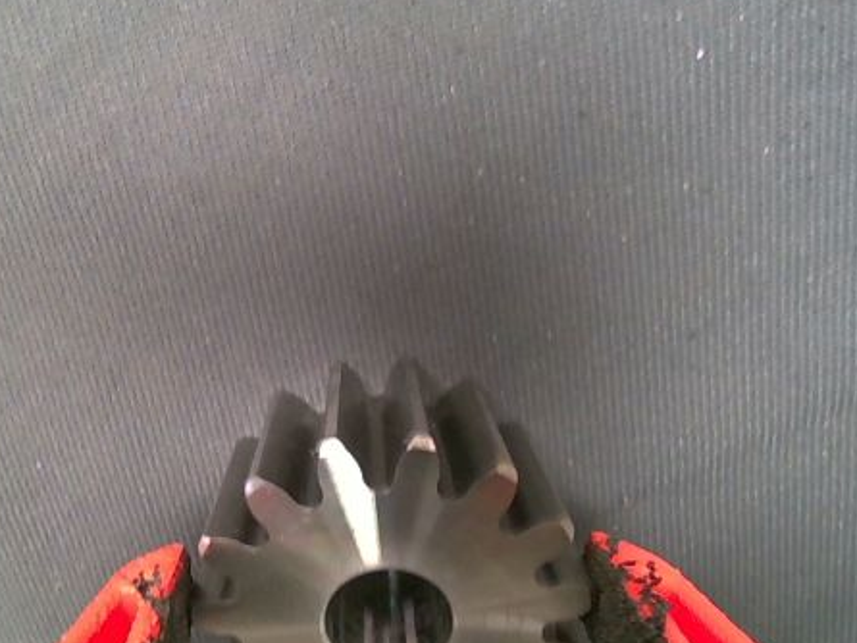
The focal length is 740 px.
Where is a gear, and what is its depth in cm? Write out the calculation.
Position in the image: (334, 578)
Endpoints: (200, 556), (585, 579)
Span in the image = √((585 − 200)² + (579 − 556)²) = 386 px
True span ≈ 4.3 cm
Distance from the camera = focal length × true span ÷ span in the image = 740 × 4.3 ÷ 386 = 8.2 cm
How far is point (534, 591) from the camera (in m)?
0.081
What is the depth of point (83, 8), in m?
0.092
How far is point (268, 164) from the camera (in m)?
0.097
